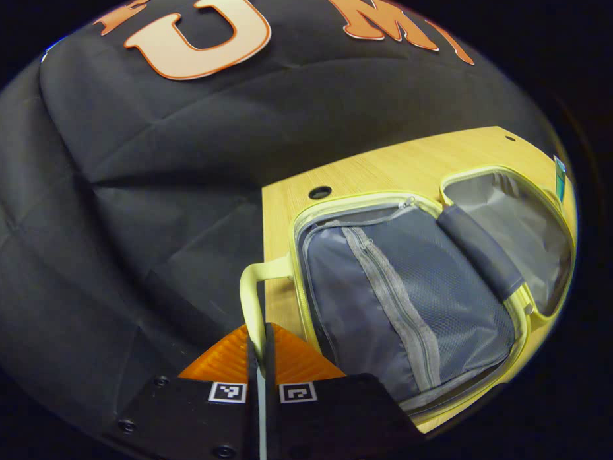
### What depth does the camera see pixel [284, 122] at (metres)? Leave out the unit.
0.459

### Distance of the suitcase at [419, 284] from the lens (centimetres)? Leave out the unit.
21.1

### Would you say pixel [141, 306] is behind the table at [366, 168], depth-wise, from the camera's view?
No.

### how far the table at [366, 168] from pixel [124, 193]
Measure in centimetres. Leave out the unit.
67.2

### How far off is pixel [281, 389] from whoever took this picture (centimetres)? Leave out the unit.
5.9

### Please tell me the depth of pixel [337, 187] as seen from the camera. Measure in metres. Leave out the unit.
0.508

